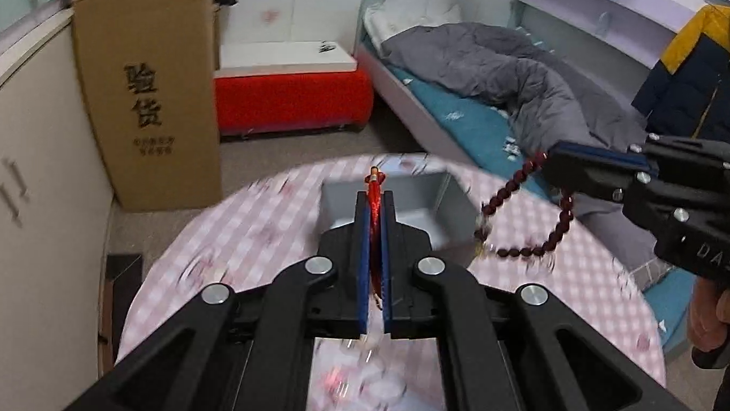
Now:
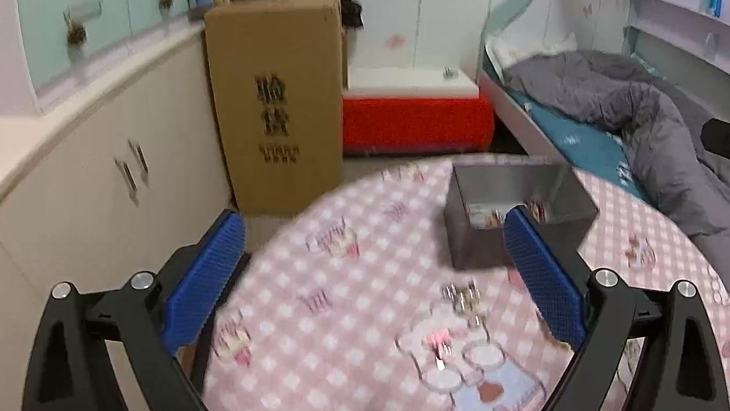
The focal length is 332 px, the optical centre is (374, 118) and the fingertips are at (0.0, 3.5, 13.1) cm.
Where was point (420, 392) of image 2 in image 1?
out of view
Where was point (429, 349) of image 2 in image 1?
[324, 391]
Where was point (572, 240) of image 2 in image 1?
[461, 261]
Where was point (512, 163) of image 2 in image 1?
[386, 174]
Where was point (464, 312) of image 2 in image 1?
[352, 348]
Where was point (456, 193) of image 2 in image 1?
[325, 212]
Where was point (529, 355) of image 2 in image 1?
[430, 383]
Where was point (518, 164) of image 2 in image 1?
[394, 175]
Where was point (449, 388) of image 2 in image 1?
out of view
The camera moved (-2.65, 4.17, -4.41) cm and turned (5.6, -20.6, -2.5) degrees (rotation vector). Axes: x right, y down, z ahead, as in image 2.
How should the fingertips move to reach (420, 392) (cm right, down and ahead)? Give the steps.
Match in image 1: out of view, so can't triangulate
Depth ≈ 18.0 cm
Right of the camera ≈ 3.3 cm
Down from the camera ≈ 20.1 cm
From the fingertips = (right, down, depth) − fingertips = (3.3, 20.1, 18.0) − (0.0, 3.5, 13.1) = (3.3, 16.6, 4.9) cm
Would the fingertips close on that exact spot? no
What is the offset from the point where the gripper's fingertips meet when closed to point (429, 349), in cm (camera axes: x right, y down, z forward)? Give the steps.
Match in image 1: (324, 391)
Lens distortion: too large to triangulate
Depth ≈ 21.5 cm
Right of the camera ≈ 4.3 cm
Down from the camera ≈ 18.4 cm
From the fingertips = (right, down, depth) − fingertips = (4.3, 18.4, 21.5) − (0.0, 3.5, 13.1) = (4.3, 14.9, 8.4) cm
Would the fingertips close on that exact spot? no
